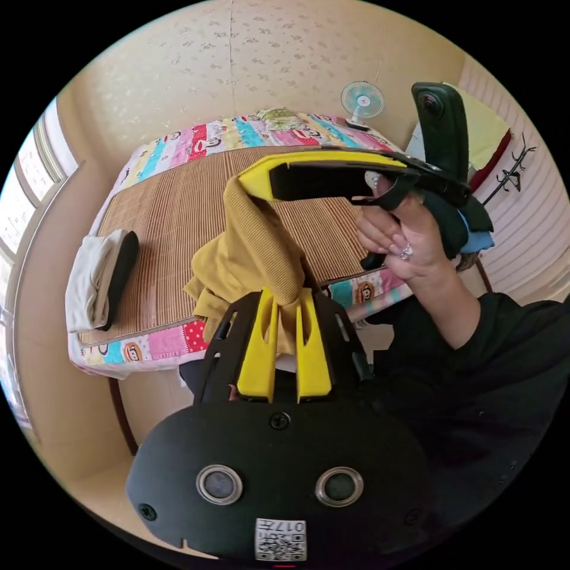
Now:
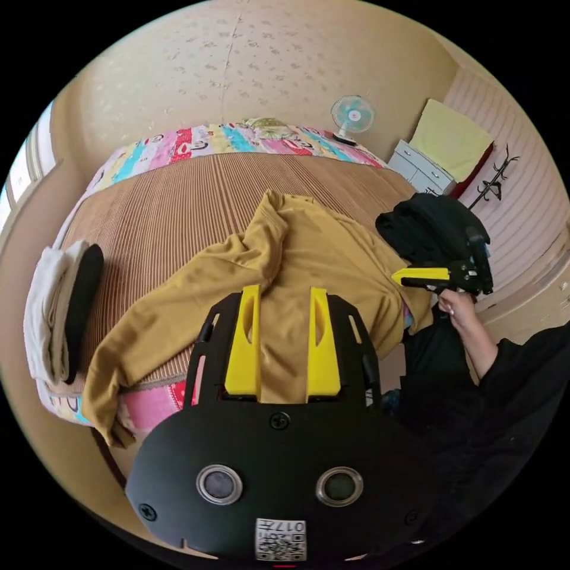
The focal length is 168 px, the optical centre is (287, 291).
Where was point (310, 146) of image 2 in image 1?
[318, 134]
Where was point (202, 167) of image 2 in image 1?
[216, 164]
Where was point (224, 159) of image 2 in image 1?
[234, 155]
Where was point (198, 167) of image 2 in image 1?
[212, 164]
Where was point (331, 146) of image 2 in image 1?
[340, 133]
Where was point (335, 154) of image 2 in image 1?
[343, 141]
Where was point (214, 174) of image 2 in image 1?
[226, 170]
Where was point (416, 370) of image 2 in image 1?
[399, 345]
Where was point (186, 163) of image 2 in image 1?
[202, 161]
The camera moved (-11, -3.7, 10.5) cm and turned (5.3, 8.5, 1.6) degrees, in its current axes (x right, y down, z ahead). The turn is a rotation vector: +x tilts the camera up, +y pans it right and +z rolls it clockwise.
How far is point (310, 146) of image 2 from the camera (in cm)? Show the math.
In image 1: (318, 134)
Lens distortion: too large to triangulate
Estimated depth ≈ 92.5 cm
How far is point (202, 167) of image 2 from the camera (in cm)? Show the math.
In image 1: (216, 164)
Lens distortion: too large to triangulate
Estimated depth ≈ 56.2 cm
